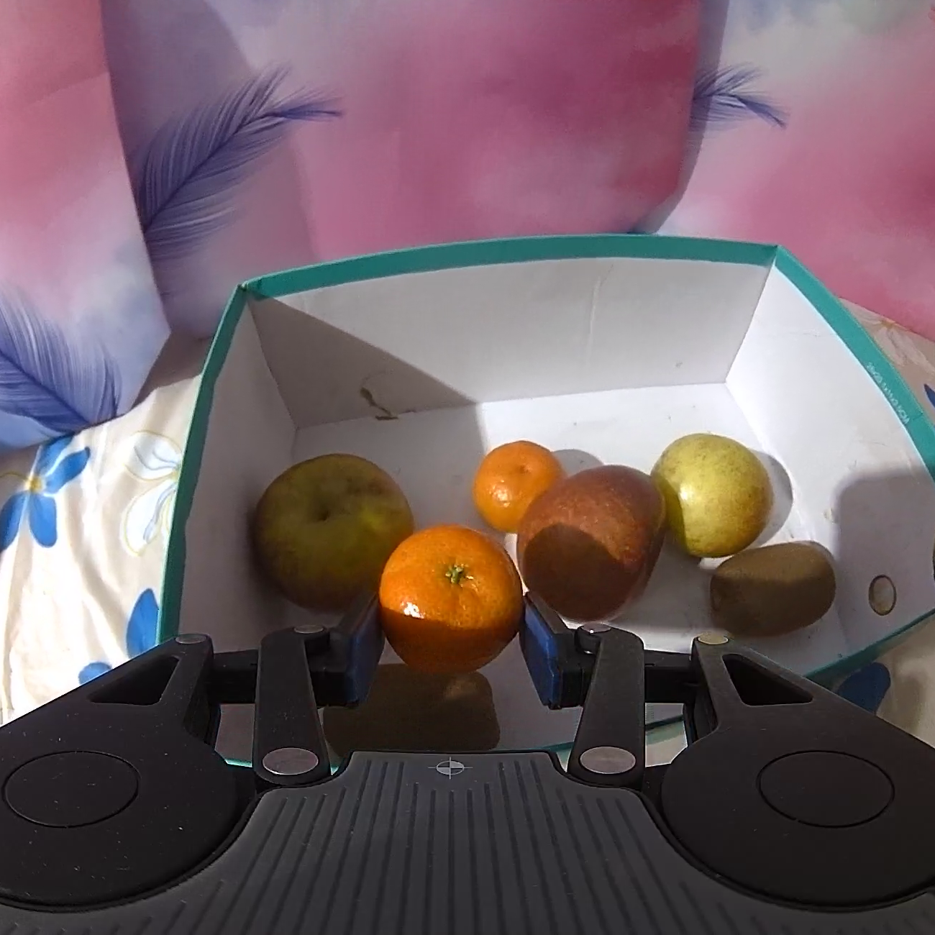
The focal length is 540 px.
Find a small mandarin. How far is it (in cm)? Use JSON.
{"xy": [514, 485], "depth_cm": 23.8}
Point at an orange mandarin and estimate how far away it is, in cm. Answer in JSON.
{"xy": [449, 596], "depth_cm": 12.6}
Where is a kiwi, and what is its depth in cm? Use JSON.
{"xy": [772, 585], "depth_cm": 20.3}
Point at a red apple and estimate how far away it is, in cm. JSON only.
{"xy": [590, 549], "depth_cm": 19.4}
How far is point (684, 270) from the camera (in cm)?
24.5
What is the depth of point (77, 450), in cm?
31.6
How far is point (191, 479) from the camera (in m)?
0.167
